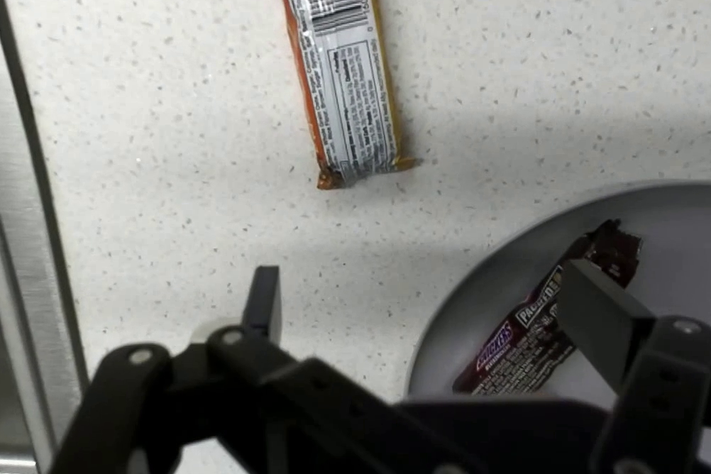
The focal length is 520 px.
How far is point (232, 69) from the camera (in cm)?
25.3
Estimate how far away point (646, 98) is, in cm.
24.9
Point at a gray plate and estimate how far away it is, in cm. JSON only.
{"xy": [701, 223], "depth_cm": 26.5}
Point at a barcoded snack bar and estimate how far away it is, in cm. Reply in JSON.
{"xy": [332, 6], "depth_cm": 21.7}
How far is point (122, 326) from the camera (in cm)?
31.1
